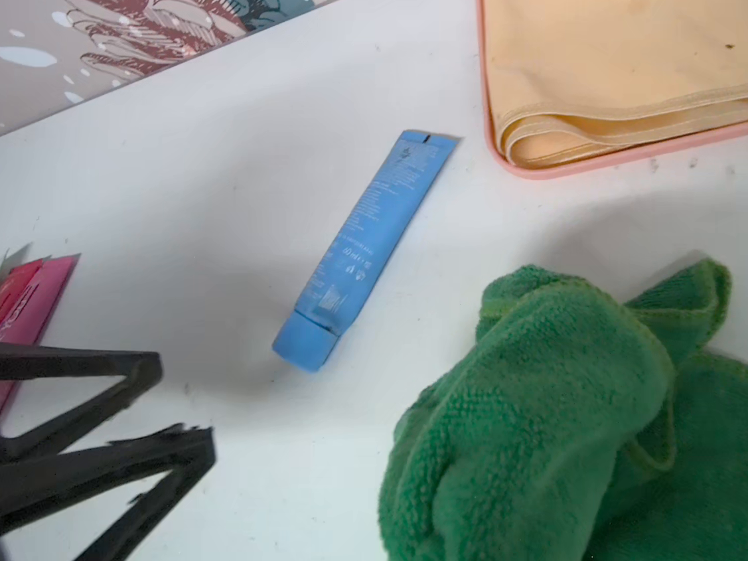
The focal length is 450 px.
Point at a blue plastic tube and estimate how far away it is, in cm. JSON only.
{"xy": [334, 295], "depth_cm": 23.7}
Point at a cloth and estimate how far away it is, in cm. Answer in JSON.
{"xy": [693, 524], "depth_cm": 14.6}
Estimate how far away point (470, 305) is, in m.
0.23
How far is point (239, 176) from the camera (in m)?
0.35
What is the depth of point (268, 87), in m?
0.39
